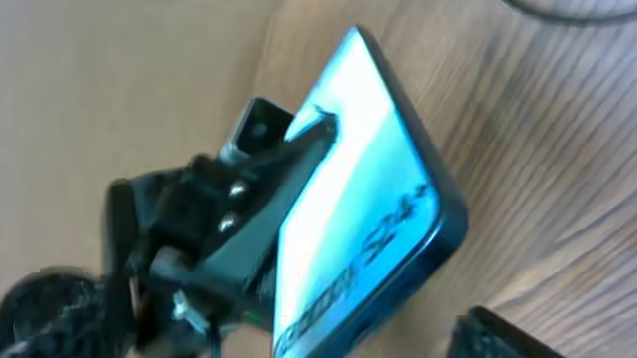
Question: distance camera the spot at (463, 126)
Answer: roughly 0.333 m

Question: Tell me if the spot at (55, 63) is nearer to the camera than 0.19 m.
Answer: no

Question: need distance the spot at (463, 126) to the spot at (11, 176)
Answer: roughly 0.467 m

